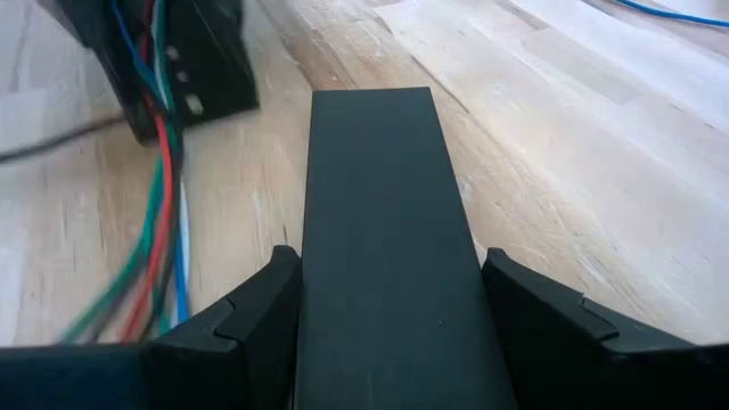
In this photo, of pixel column 407, row 147 and the flat black strip near column 382, row 228, the more distant one is pixel column 407, row 147.
The distance separating pixel column 407, row 147 and pixel column 382, row 314 is roughly 6 centimeters.
Between pixel column 335, row 22 and the flat black strip near column 382, row 228, the distance is 14 centimeters.
Measured from the camera, the farther of pixel column 382, row 314 and pixel column 18, row 157 is pixel column 18, row 157.
